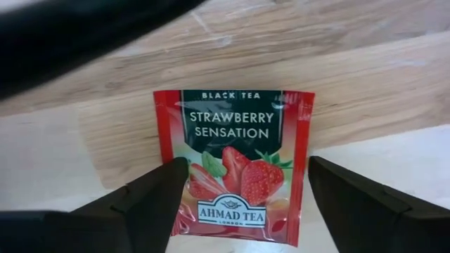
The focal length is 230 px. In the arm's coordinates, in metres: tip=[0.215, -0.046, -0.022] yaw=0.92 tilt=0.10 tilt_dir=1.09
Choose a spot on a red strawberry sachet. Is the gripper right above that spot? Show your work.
Red strawberry sachet: pixel (235, 161)
Where the gripper would land: (247, 168)
Gap right in the image ≈ -0.007 m
Gap up in the image ≈ 0.010 m
Image right, in the arm's axes = (cos(yaw), sin(yaw)) = (cos(0.92), sin(0.92)) = (0.606, 0.796)
Image up, in the arm's axes = (-sin(yaw), cos(yaw)) = (-0.796, 0.606)
Move = gap right × image right + gap up × image up = -0.007 × (0.606, 0.796) + 0.010 × (-0.796, 0.606) = (-0.012, 0.000) m
Goal = tip + move = (0.215, -0.046) + (-0.012, 0.000) = (0.203, -0.046) m
Length of the move = √((-0.012)² + 0.000²) = 0.012 m
Lined up (within 0.02 m)? 0.012 < 0.02, so yes
